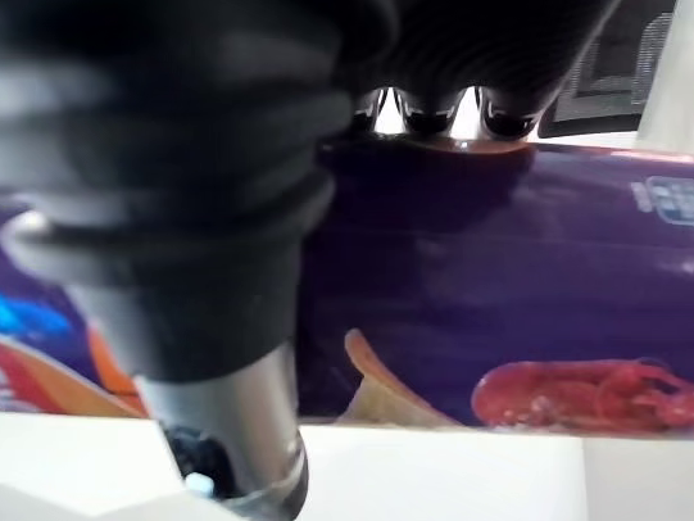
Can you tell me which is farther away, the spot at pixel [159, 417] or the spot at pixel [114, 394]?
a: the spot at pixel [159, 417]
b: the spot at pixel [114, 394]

b

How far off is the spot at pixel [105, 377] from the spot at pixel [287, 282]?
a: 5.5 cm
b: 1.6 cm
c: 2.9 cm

a

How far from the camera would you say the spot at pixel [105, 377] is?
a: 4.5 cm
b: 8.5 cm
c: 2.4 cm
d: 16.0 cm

b

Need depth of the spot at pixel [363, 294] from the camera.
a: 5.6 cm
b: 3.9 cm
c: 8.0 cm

c

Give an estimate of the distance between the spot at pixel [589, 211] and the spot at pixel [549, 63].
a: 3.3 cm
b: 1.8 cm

a

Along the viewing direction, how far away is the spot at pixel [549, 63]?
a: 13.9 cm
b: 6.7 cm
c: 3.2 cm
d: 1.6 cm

b

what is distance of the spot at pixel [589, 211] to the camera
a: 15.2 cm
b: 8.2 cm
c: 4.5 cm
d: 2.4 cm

b

